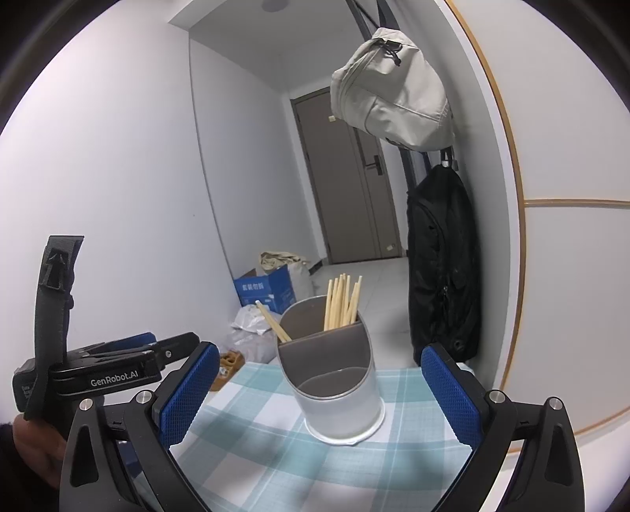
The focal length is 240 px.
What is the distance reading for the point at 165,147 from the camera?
101.9 cm

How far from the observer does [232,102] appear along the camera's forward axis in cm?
152.6

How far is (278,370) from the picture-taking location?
0.46 m

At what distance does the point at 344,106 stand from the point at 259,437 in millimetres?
562

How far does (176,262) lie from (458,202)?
49.83 inches

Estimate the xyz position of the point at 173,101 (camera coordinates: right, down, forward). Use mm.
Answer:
(-926, -1068, 1008)

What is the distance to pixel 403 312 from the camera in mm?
1386

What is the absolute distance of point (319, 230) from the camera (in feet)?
8.94

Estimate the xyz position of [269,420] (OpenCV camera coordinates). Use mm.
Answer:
(-86, 236, 331)

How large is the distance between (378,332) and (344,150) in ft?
6.35

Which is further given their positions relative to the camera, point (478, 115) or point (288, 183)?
point (288, 183)

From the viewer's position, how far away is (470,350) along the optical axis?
432 mm

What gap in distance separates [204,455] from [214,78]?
2.17 meters

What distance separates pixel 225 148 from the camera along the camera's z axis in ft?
4.87

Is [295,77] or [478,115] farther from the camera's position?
[295,77]

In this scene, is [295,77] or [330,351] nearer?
[330,351]

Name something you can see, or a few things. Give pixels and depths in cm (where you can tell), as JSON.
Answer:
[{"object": "grey holder", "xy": [339, 394]}, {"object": "checked bench", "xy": [276, 445], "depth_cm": 27.8}]

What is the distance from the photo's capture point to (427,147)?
13.63 inches
